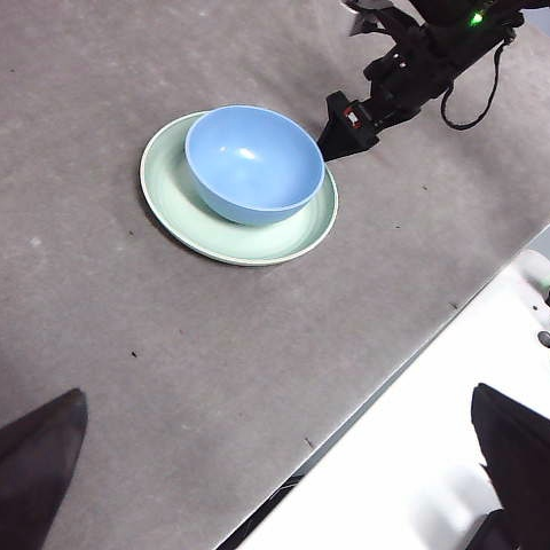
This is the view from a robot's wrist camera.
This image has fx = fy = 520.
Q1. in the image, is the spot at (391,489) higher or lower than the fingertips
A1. Lower

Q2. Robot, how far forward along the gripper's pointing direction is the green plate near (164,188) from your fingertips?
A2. 0.40 m

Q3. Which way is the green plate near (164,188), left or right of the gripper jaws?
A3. Left

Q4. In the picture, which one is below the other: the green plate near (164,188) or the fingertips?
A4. The fingertips

